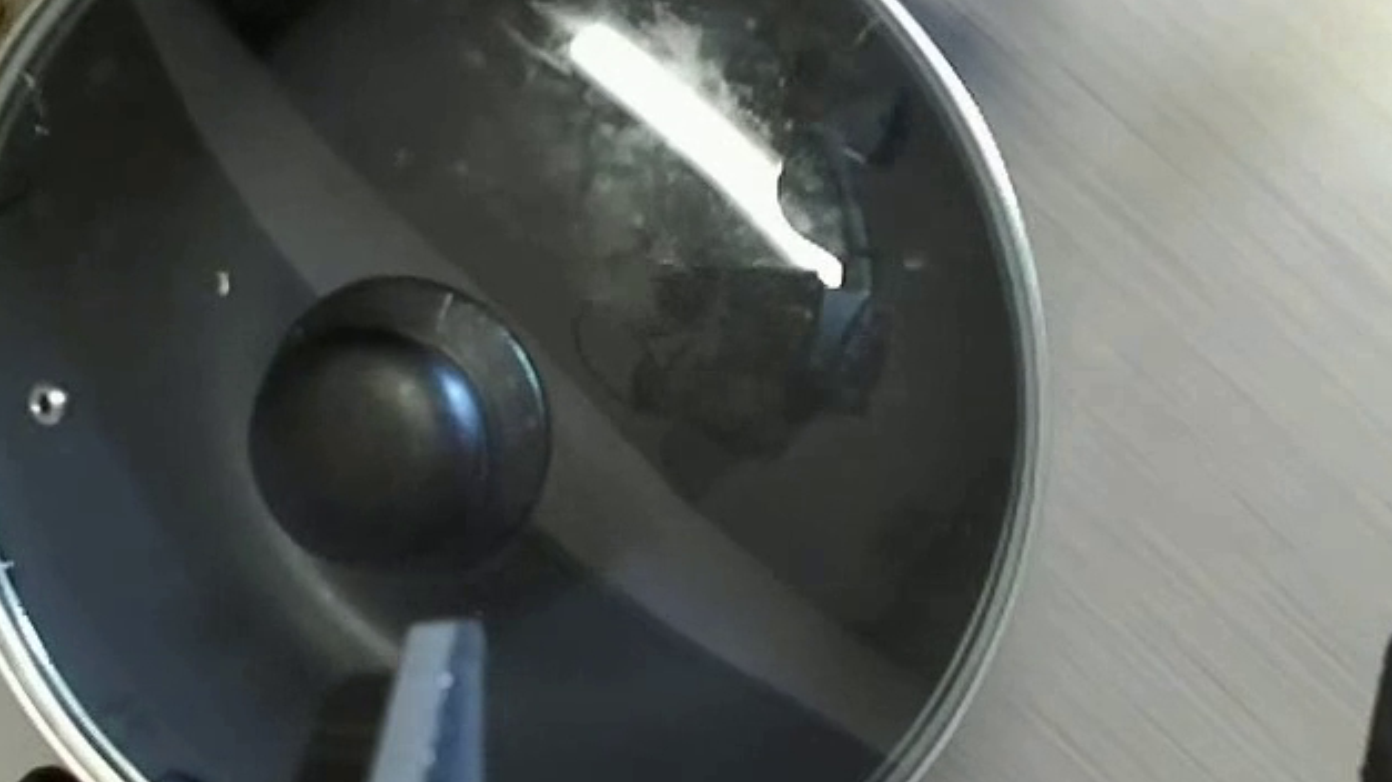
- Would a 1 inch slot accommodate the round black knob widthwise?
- no
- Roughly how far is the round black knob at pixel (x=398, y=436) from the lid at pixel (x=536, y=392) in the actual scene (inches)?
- around 1.2 inches
